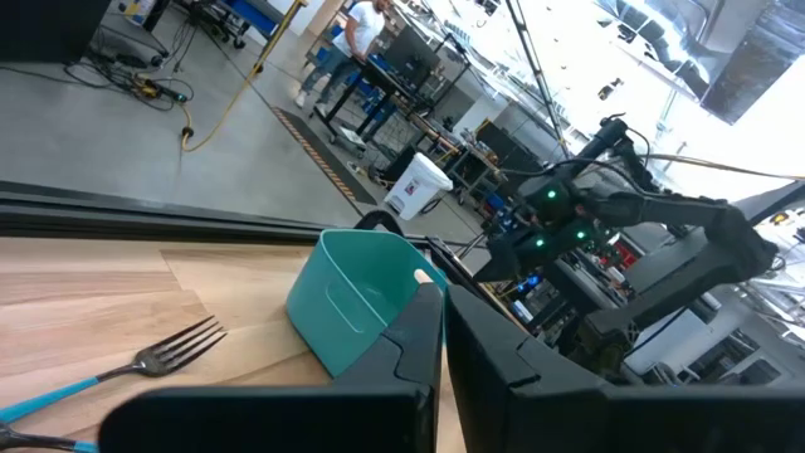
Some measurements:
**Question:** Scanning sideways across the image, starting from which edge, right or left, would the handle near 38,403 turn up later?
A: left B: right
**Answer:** B

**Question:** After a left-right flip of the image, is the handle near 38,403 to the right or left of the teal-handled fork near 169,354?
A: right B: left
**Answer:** A

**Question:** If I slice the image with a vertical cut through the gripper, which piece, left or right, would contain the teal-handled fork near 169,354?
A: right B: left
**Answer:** B

